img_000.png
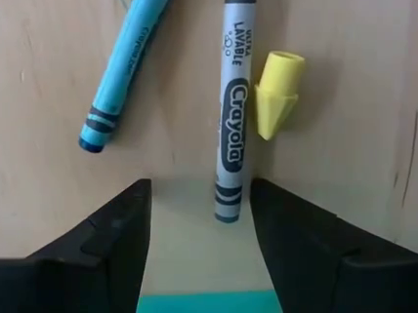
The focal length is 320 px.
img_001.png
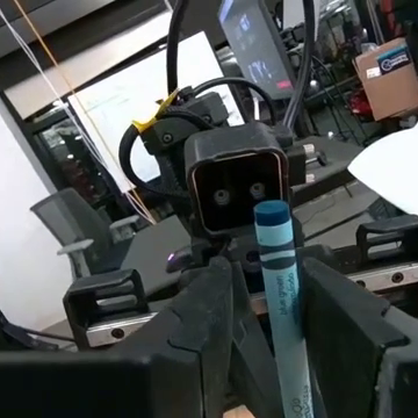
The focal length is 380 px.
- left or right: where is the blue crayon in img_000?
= left
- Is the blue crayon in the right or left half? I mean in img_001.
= right
